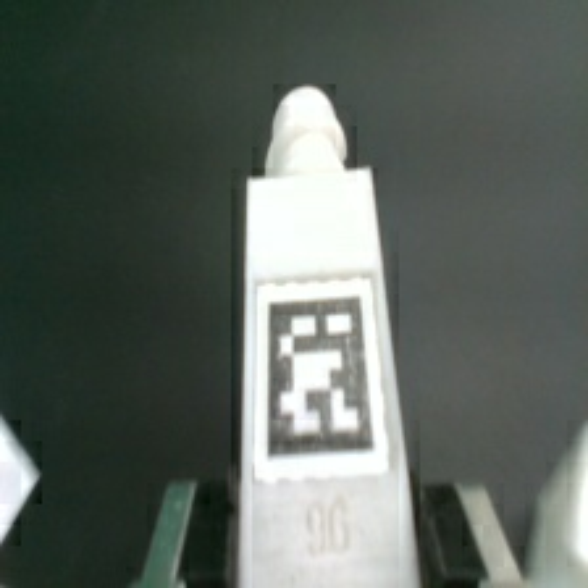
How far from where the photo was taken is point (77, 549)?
0.118 m

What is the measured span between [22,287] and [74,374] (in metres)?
0.035

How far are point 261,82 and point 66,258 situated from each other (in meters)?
0.084

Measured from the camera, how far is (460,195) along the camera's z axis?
5.65 inches

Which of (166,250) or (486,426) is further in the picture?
(166,250)

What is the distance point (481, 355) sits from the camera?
0.124m

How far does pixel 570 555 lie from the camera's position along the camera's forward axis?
0.103 meters

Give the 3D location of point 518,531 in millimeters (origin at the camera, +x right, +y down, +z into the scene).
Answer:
(57, 35, 107)

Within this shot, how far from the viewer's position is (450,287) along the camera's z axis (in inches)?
5.21

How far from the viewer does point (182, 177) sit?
16.1cm

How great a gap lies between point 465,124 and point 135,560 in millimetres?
137

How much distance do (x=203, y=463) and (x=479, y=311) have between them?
0.088 m

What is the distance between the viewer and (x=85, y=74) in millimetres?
189

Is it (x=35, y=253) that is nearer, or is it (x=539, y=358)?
(x=539, y=358)

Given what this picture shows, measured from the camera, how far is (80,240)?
155 mm

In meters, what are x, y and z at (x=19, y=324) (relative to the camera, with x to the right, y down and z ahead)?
(-0.098, 0.007, 0.146)

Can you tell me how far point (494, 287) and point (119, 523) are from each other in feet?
0.392

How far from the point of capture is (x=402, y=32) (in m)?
0.174

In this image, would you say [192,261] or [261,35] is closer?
[192,261]

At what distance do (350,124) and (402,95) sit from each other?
22 millimetres

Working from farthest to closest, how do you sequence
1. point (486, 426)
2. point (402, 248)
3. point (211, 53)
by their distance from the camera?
1. point (211, 53)
2. point (402, 248)
3. point (486, 426)

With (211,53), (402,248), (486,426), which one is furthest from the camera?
(211,53)

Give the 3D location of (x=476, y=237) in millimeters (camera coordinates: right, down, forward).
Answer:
(59, -10, 137)
